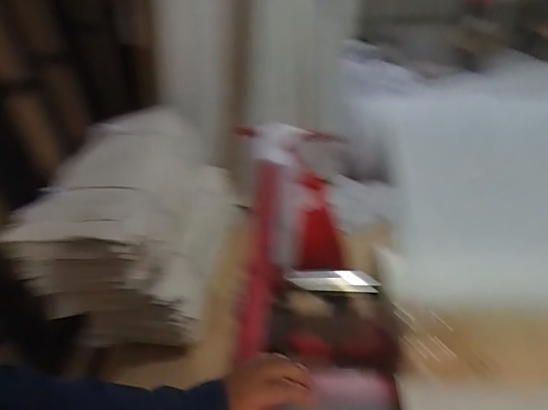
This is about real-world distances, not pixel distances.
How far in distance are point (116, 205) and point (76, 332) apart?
0.549 metres

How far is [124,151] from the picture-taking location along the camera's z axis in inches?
68.58

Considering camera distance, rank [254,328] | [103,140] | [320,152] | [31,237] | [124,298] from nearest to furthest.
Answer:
[254,328] < [320,152] < [31,237] < [124,298] < [103,140]

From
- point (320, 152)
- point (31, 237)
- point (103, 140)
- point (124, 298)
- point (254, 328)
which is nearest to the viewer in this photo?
point (254, 328)

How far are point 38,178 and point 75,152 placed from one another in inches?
7.05

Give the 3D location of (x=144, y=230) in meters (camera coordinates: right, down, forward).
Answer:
(-0.439, 0.087, 1.363)

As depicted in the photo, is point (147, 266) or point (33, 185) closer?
point (147, 266)

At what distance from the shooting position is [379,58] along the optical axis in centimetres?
246.2

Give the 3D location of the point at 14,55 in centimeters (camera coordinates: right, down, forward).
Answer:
(-92.0, -53.3, 143.0)

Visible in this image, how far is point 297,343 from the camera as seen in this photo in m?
0.660

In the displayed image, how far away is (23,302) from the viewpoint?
148.6cm

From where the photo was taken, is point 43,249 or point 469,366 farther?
point 43,249

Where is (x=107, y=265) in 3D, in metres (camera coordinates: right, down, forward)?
(-0.561, 0.204, 1.355)

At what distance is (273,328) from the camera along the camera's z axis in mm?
684

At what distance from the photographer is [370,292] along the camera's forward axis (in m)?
0.837

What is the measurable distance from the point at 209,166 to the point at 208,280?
0.643 m

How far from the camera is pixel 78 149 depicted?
1735mm

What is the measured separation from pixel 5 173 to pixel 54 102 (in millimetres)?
331

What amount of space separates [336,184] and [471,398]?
1.823 meters

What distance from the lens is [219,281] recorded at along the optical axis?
6.207ft

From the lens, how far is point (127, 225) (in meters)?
1.355

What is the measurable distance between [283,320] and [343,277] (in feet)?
0.692

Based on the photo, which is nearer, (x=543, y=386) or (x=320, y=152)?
(x=543, y=386)
